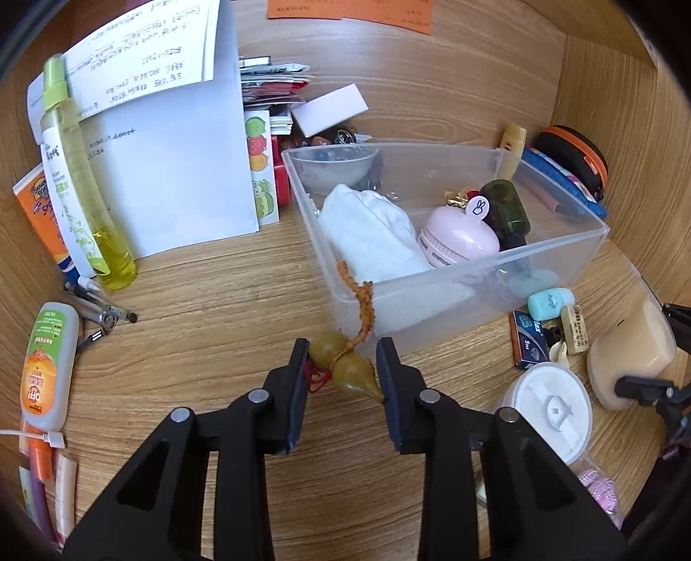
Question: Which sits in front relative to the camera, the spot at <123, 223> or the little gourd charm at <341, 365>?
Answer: The little gourd charm at <341, 365>

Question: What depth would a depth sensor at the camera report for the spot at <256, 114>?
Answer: 17.4 cm

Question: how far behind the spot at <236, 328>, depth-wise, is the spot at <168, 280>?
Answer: 2.6 cm

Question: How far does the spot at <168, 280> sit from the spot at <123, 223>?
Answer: 7.7 cm

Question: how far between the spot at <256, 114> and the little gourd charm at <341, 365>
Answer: 19.4 cm

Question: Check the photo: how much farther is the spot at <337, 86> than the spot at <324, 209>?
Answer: 9.8 cm

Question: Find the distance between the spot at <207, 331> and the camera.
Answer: 15.7 cm

